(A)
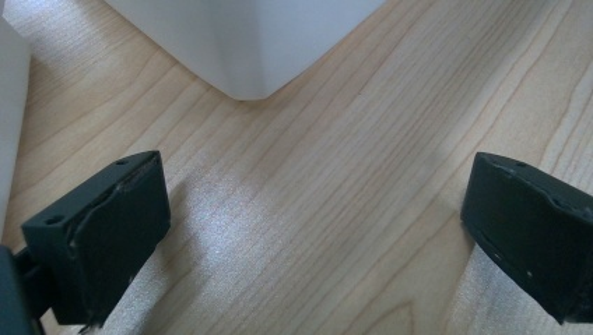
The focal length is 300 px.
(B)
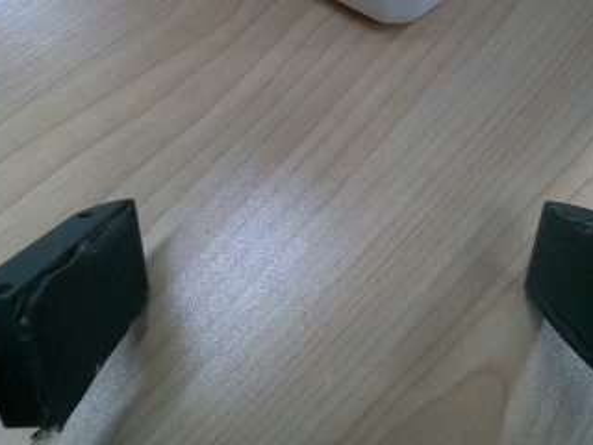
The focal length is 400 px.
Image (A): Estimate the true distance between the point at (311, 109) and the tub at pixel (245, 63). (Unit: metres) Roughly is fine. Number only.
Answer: 0.04
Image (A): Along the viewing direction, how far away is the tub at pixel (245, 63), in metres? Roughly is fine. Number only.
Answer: 0.08
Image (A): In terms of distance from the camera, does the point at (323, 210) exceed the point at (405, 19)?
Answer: No
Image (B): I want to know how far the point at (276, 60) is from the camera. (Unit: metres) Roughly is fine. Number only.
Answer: 0.13
